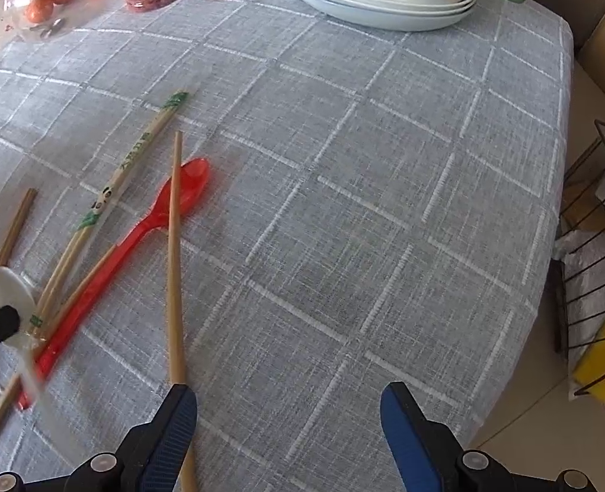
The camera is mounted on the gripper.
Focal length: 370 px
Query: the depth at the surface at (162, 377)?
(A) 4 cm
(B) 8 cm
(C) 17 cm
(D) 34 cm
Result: C
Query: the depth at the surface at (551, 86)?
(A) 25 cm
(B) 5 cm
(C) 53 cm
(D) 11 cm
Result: A
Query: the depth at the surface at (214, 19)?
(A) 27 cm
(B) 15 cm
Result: A
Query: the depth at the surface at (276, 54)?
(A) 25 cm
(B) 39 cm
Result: A
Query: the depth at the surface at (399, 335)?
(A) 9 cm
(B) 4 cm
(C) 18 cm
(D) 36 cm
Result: C
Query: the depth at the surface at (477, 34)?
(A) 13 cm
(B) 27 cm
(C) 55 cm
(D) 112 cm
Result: B
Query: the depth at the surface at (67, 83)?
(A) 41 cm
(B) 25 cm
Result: B
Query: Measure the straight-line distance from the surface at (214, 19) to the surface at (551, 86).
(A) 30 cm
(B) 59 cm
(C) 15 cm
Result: A
